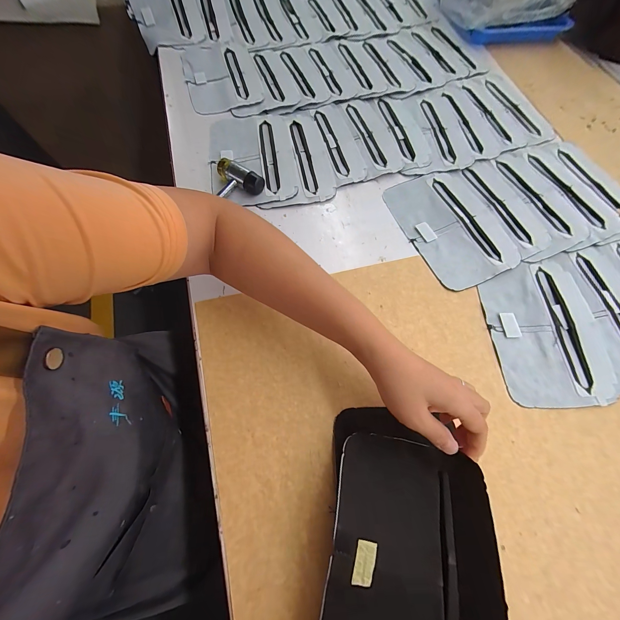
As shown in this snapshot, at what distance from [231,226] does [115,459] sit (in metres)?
0.221

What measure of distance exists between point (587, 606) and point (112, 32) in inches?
46.22

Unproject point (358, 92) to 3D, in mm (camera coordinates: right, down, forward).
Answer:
(86, -391, 481)

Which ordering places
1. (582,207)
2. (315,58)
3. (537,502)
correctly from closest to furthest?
(537,502)
(582,207)
(315,58)

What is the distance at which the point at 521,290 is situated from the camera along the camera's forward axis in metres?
0.355

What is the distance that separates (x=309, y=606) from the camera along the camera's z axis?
0.767 ft

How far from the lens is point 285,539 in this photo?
0.826ft

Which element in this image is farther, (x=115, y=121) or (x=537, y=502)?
(x=115, y=121)

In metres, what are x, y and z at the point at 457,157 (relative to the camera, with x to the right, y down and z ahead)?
(0.240, -0.247, 0.434)

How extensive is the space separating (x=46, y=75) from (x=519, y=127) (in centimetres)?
114.5

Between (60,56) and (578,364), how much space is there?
4.110ft

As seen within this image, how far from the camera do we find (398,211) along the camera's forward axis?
1.325ft

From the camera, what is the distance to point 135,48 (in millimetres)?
570

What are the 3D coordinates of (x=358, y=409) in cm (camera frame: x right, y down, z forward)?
(5.4, 11.1, 29.9)

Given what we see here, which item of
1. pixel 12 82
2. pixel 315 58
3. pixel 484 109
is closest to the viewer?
pixel 484 109

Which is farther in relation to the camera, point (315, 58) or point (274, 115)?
point (315, 58)

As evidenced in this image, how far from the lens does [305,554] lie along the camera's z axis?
24.8 cm

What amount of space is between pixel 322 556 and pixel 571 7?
1001mm

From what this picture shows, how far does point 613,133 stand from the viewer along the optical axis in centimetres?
46.9

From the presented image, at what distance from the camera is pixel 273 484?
26.8 cm

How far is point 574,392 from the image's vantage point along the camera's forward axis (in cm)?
30.8

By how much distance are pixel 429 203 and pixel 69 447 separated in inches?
19.11

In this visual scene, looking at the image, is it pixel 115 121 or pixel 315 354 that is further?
pixel 115 121
